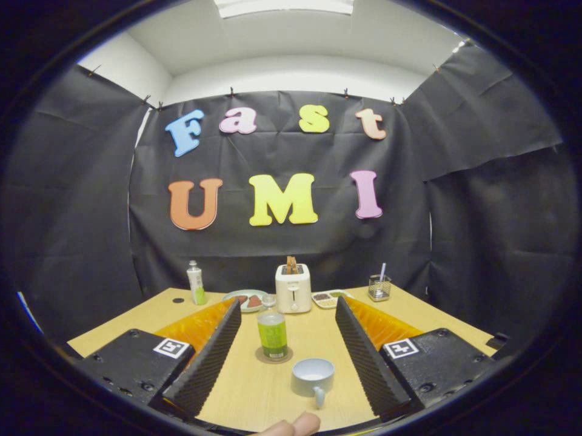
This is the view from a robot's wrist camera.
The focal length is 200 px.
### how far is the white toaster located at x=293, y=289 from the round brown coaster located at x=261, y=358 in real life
Measured point to point, the round brown coaster located at x=261, y=358 and the white toaster located at x=293, y=289 are 30.3 cm apart.

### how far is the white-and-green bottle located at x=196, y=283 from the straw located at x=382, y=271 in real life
Measured point to point, the straw located at x=382, y=271 and the white-and-green bottle located at x=196, y=283 are 76.4 cm apart.

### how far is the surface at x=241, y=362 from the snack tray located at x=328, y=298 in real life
Measured point to point, the snack tray located at x=328, y=298 and the surface at x=241, y=362 are 48.2 cm apart.

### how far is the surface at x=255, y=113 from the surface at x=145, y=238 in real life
Measured point to point, the surface at x=145, y=238 and the surface at x=255, y=113 are 106.4 cm apart.

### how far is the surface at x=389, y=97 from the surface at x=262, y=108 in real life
Measured point to point, the surface at x=262, y=108 and the surface at x=389, y=97 are 101.9 cm apart.

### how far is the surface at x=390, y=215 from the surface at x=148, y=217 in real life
Measured point to point, the surface at x=148, y=217 and the surface at x=390, y=215 are 135.0 cm apart.

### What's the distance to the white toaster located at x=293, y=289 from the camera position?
The camera sees the white toaster located at x=293, y=289 at a depth of 61.7 cm.

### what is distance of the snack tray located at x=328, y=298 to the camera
The snack tray located at x=328, y=298 lies at roughly 72.1 cm from the camera.

